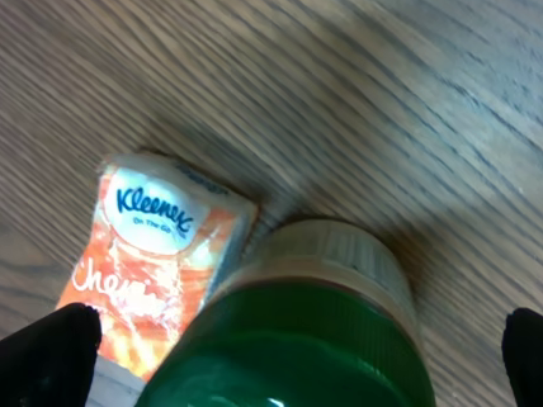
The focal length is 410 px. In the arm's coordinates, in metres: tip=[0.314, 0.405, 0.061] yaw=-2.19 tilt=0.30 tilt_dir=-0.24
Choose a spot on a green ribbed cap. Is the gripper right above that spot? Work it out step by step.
Green ribbed cap: pixel (291, 345)
Where the gripper would land: (307, 328)
Gap right in the image ≈ 0.000 m
Gap up in the image ≈ 0.006 m, after correcting for the viewing angle (in raw pixels, the point is below the landing spot)
Image right, in the arm's axes = (cos(yaw), sin(yaw)) = (cos(-2.19), sin(-2.19)) = (-0.580, -0.814)
Image up, in the arm's axes = (-sin(yaw), cos(yaw)) = (0.814, -0.580)
Move = gap right · image right + gap up · image up = 0.000 · (-0.580, -0.814) + 0.006 · (0.814, -0.580) = (0.005, -0.003) m
Target = tip + move = (0.314, 0.405) + (0.005, -0.003) = (0.319, 0.402) m
Length of the move = √(0.005² + (-0.003)²) = 0.006 m
Lined up (within 0.02 m)? 0.006 < 0.02, so yes
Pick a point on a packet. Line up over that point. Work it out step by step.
Packet: pixel (173, 222)
Where the gripper would land: (307, 328)
Gap right in the image ≈ -0.050 m
Gap up in the image ≈ 0.013 m
Image right, in the arm's axes = (cos(yaw), sin(yaw)) = (cos(-2.19), sin(-2.19)) = (-0.580, -0.814)
Image up, in the arm's axes = (-sin(yaw), cos(yaw)) = (0.814, -0.580)
Move = gap right · image right + gap up · image up = -0.050 · (-0.580, -0.814) + 0.013 · (0.814, -0.580) = (0.040, 0.033) m
Target = tip + move = (0.314, 0.405) + (0.040, 0.033) = (0.354, 0.438) m
Length of the move = √(0.040² + 0.033²) = 0.052 m
Lined up to begin with (within 0.02 m)? 0.052 ≥ 0.02, so no
